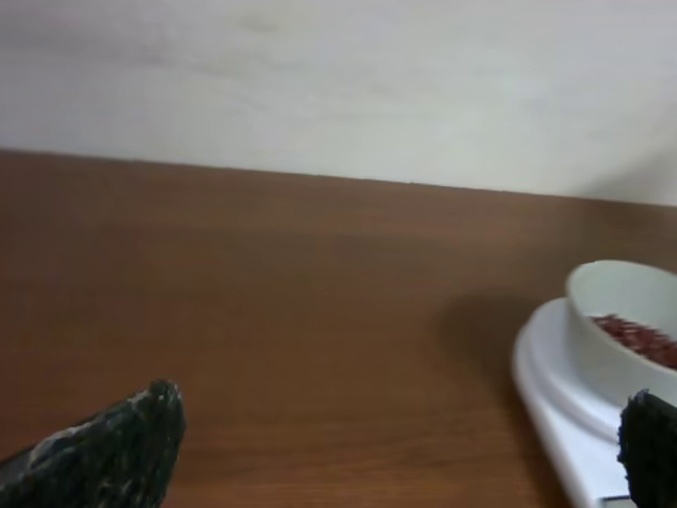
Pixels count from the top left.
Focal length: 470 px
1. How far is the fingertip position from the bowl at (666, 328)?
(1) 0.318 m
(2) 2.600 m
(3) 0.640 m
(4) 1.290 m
1
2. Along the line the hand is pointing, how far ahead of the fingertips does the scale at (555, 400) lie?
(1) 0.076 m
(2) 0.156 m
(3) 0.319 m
2
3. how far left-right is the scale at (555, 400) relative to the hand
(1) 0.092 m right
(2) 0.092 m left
1
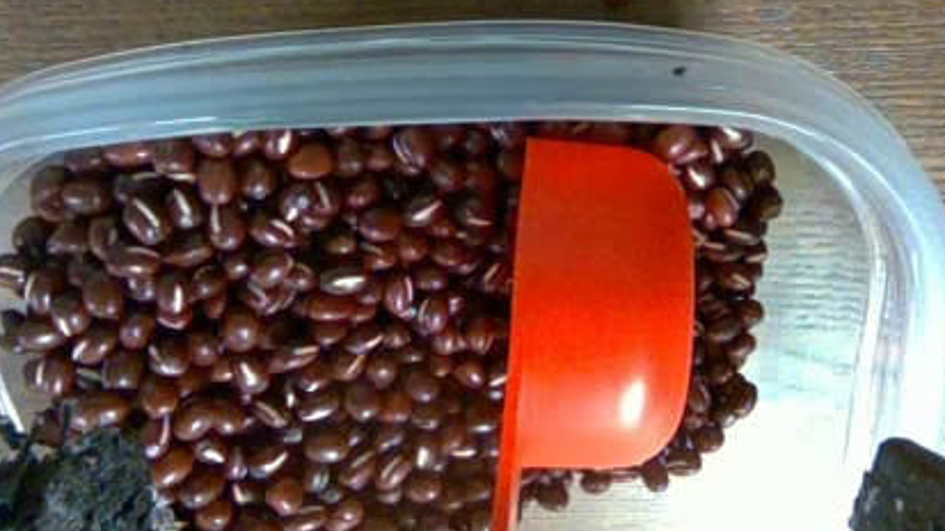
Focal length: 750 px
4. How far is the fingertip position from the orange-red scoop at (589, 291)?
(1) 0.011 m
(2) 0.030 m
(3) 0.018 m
2
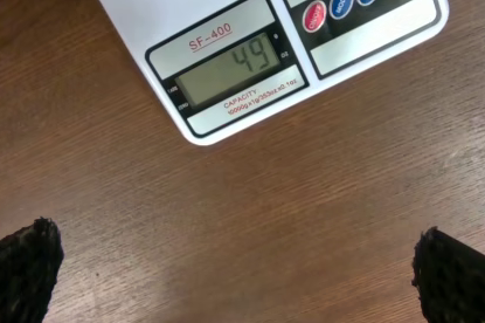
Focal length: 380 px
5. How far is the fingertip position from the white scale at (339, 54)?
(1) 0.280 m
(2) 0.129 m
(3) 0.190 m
2
